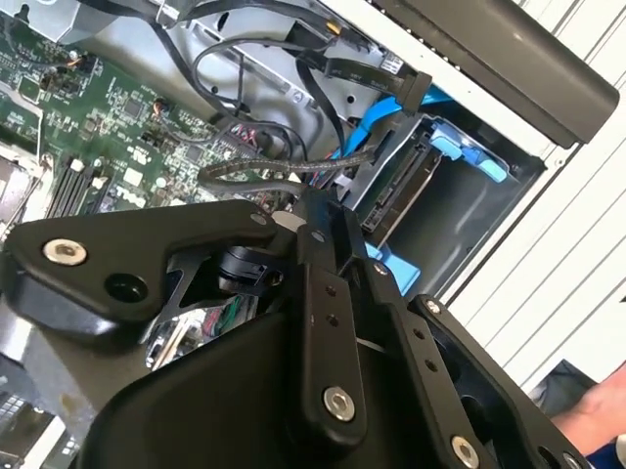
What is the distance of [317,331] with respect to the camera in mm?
79

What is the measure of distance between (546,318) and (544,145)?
1.021 ft

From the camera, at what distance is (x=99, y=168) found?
0.331 meters

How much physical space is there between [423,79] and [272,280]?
0.303ft

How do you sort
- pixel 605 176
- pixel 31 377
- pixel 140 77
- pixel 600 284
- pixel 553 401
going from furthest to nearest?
1. pixel 553 401
2. pixel 600 284
3. pixel 605 176
4. pixel 140 77
5. pixel 31 377

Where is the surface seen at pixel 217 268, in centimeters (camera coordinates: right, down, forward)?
(-2.6, 1.0, 10.6)

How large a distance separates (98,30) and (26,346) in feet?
0.839

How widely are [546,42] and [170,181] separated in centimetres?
28.5

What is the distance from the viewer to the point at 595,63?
1.076 ft

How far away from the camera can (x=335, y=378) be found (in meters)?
0.070

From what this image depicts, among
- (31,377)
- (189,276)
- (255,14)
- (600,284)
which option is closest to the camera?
(31,377)

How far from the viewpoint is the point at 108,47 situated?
12.22 inches

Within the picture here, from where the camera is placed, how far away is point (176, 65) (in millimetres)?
312

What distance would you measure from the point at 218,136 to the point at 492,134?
0.690 feet

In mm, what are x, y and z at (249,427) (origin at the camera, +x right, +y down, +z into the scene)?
(-10, 32, 63)

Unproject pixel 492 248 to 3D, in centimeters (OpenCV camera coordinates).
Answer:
(10.0, 0.9, 21.2)

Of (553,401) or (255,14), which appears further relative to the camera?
(553,401)

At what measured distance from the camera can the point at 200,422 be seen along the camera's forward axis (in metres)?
0.059

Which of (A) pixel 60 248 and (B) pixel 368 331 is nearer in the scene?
(A) pixel 60 248

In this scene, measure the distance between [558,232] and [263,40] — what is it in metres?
0.337

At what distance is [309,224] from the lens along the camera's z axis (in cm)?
13.0

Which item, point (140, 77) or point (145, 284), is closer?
point (145, 284)

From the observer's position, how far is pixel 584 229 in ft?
1.265
